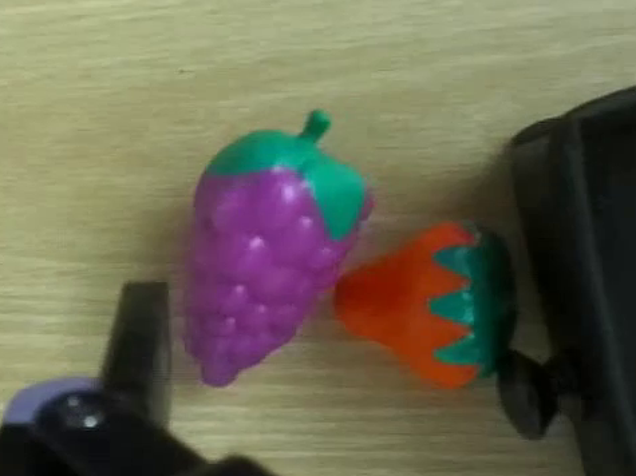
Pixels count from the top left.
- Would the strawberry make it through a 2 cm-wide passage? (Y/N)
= N
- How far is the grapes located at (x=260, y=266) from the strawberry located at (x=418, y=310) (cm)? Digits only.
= 4.5
